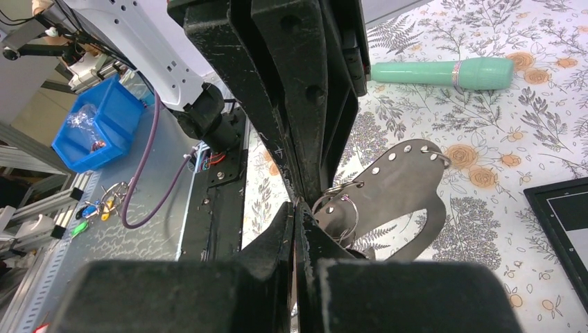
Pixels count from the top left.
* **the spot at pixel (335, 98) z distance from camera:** 16.0 centimetres
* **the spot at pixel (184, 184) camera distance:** 60.9 centimetres
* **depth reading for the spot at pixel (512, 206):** 33.5 centimetres
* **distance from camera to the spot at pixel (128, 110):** 82.5 centimetres
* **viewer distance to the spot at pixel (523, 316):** 28.0 centimetres
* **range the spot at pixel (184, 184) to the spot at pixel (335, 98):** 51.9 centimetres
